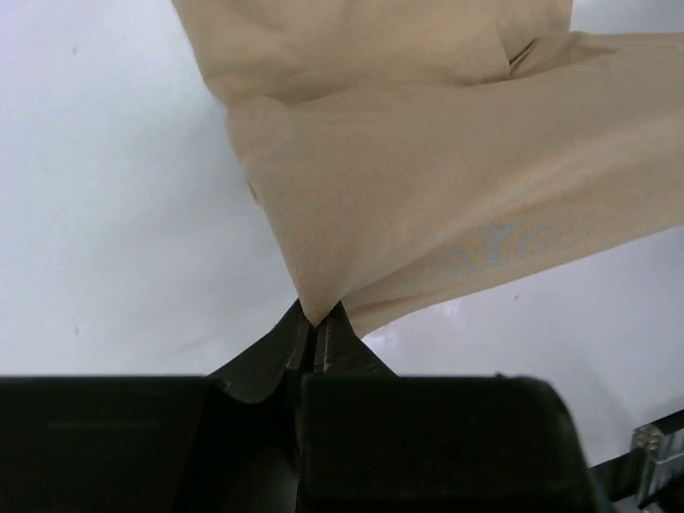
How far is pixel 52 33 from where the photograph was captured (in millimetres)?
227

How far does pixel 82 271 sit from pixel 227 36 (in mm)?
203

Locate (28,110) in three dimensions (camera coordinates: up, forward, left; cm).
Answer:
(8.9, 24.5, 18.1)

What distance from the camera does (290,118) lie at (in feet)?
0.779

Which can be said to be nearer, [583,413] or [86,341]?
[86,341]

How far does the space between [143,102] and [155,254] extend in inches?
4.51

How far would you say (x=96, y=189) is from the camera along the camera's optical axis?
281 mm

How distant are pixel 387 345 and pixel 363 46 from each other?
0.930 ft

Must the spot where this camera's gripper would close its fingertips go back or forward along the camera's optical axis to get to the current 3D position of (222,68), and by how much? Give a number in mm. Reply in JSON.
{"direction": "forward", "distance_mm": 100}

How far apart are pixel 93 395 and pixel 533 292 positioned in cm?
46.0

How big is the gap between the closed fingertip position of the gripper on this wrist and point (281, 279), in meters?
0.213

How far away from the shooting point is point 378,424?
0.105 feet

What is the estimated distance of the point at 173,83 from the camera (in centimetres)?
25.4

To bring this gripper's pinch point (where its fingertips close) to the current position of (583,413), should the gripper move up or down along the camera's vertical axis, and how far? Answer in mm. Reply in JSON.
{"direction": "down", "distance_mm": 211}

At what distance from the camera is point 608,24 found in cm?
28.9

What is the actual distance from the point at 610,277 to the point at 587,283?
0.028 m

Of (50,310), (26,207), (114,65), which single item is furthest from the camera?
(50,310)

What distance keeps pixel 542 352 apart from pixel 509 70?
347 millimetres

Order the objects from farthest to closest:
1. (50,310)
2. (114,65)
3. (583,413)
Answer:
1. (583,413)
2. (50,310)
3. (114,65)

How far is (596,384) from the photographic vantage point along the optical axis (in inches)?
22.73

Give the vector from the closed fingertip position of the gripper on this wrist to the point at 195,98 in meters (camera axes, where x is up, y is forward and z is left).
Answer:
(0.118, 0.112, 0.082)

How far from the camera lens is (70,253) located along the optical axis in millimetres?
304

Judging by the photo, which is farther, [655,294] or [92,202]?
[655,294]

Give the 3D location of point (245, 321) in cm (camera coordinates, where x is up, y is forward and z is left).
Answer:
(-5.4, 37.8, 8.0)

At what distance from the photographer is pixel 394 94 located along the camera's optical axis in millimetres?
263

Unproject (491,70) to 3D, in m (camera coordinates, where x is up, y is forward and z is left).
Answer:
(0.130, 0.283, -0.107)

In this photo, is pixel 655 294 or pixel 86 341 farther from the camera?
pixel 655 294
